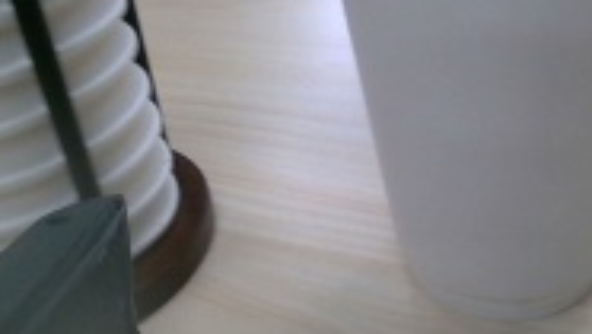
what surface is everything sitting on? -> It's a pale surface with a light wood grain.
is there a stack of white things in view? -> Yes, there's a stack of white, rounded-edge items on the left.
What's nearer the camera in this picture, the point at (533, 217) or the point at (163, 62)? -> The point at (533, 217)
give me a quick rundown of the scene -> A stack of white, rounded-edge items sits on the left in a holder with dark uprights and a round brown base. On the right is a frosted, whitish cup-like container that narrows toward the bottom, and both are on a light wood-grain surface. A dark gripper part pokes in at the lower left, and the image is a bit blurry.
What's the z-distance of the point at (568, 211) from the camera (centimeters)? Round it. -> 16 centimeters
What depth does the camera see the point at (590, 332) at (centimeters)? Round it. -> 18 centimeters
How much more distant than the cup @ (526, 62) is the point at (297, 112) (centimeters)? Round it. -> 17 centimeters
